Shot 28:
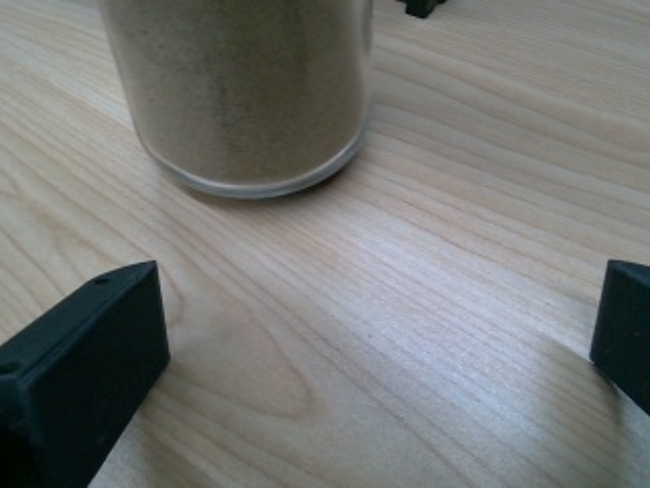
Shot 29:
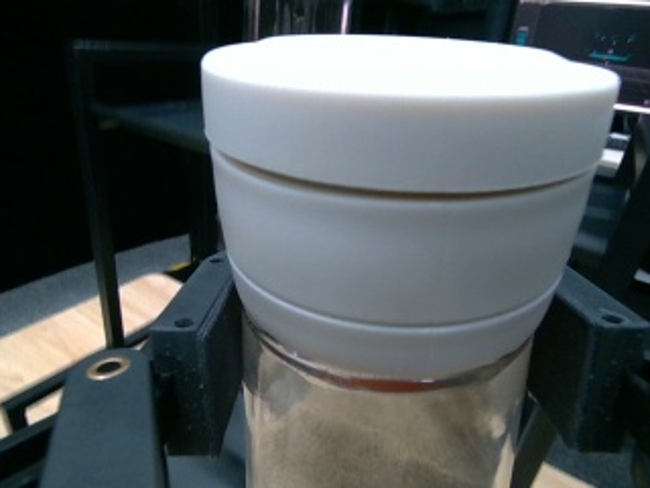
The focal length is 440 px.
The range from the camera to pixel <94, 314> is 51 centimetres.
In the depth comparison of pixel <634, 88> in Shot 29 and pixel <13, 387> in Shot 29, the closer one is pixel <13, 387> in Shot 29.
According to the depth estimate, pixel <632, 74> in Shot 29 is 157 centimetres from the camera.
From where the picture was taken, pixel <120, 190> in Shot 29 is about 151 centimetres away.
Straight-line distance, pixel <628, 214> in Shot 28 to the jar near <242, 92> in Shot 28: 13 centimetres.
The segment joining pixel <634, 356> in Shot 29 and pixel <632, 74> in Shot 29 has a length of 195 centimetres.
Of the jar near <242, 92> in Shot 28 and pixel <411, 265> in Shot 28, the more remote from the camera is pixel <411, 265> in Shot 28.
